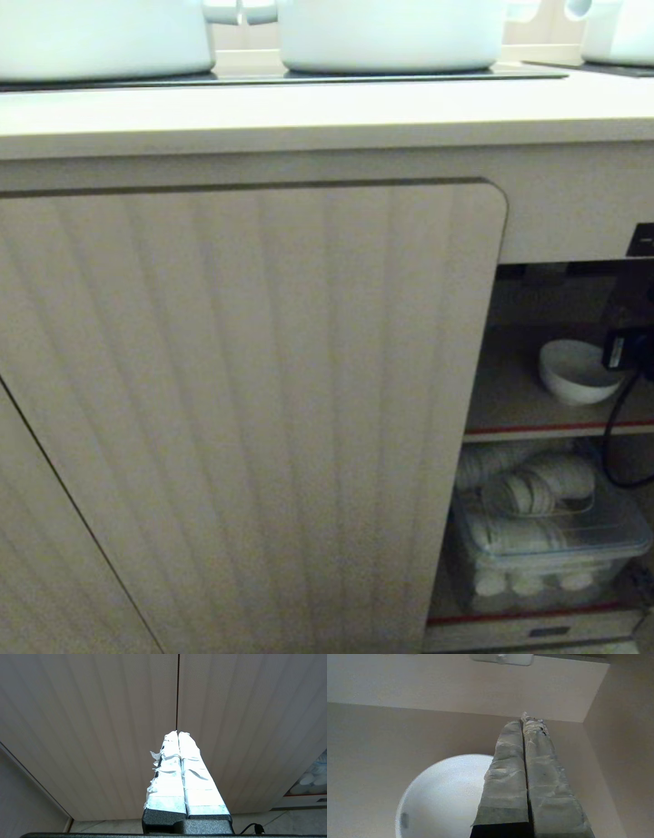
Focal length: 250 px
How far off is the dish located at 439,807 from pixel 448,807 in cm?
1.1 centimeters
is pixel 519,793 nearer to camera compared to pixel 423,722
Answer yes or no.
Yes
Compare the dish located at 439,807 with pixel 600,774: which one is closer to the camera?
The dish located at 439,807
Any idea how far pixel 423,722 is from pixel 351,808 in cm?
14.4 centimeters
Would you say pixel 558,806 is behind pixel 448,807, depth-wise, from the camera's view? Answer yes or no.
No
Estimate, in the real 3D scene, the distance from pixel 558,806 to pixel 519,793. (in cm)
1.3 centimeters
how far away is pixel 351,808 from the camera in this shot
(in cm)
25.7 centimeters
